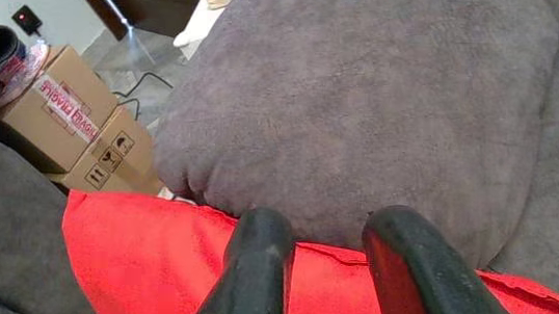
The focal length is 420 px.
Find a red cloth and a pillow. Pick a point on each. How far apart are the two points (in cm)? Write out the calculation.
Red cloth: pixel (145, 254), depth ≈ 30.1 cm
Pillow: pixel (363, 82), depth ≈ 24.5 cm
Gap across the image ≈ 18.0 cm
Depth gap = 30.1 - 24.5 = 5.6 cm
Total distance = sqrt(gap across the image^2 + depth gap^2) = sqrt(18.0^2 + 5.6^2) = 18.9 cm
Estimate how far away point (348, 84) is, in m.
0.25
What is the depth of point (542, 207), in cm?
28.2
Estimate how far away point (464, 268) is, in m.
0.07
